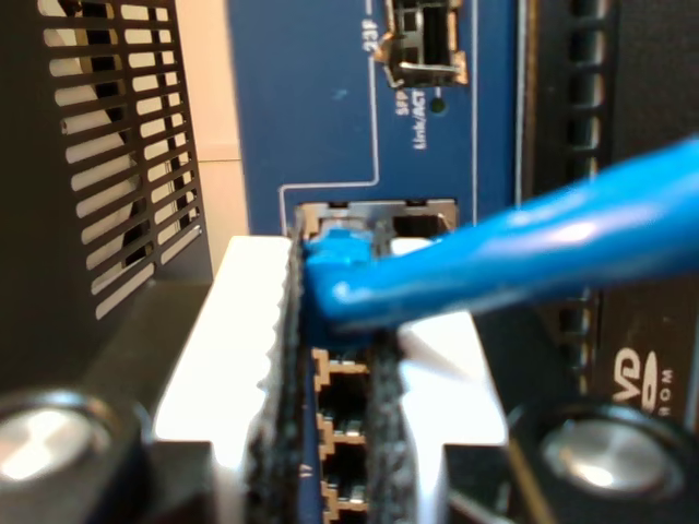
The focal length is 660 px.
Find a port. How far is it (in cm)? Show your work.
Location: (418, 51)
Edges: (381, 44), (458, 41)
Span in the image = √((458 − 381)² + (44 − 41)²) = 77 px
True span ≈ 1.1 cm
Depth = focal length × true span / span in the image = 660 × 1.1 / 77 = 9.4 cm
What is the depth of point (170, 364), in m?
0.075
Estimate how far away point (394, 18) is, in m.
0.098
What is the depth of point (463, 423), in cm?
6.7
